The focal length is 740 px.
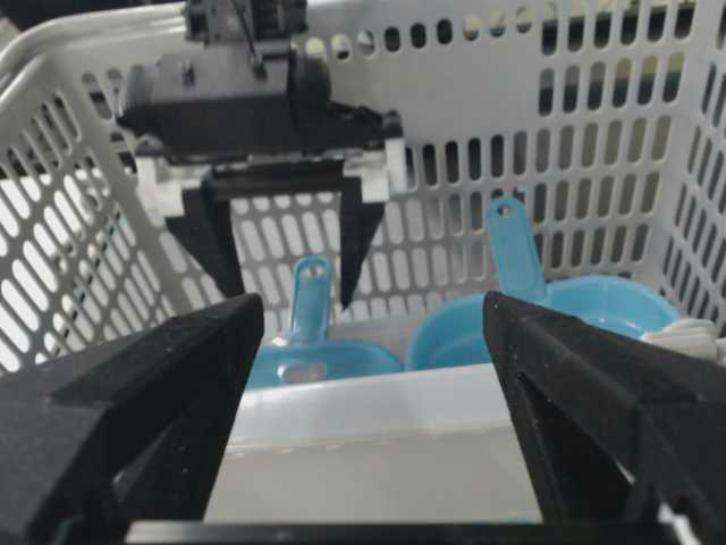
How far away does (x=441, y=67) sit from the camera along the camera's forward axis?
1.473 feet

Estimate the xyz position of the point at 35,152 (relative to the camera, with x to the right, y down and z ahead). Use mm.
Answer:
(-181, -73, 414)

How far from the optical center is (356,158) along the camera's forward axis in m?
0.355

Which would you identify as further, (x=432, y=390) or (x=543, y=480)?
(x=432, y=390)

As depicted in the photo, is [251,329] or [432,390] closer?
[251,329]

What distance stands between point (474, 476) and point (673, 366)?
6.59 inches

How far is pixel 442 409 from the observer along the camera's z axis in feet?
0.682

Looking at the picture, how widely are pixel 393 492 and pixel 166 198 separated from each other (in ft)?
0.606

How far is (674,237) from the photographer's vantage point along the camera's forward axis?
1.628 ft

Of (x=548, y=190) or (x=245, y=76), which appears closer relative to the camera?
(x=245, y=76)

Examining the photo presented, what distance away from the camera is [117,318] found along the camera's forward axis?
1.584 feet

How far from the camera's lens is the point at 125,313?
49.1 centimetres

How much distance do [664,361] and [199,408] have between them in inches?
2.97

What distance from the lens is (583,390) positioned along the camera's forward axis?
0.325ft

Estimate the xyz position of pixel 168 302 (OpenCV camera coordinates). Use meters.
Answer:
(-0.142, 0.015, 0.551)

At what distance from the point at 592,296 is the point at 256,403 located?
24.2cm

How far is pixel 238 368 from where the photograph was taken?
13.9cm

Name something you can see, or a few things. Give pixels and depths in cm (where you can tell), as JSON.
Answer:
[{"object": "bristles", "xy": [687, 338], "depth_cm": 18.6}, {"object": "handle", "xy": [311, 295]}]
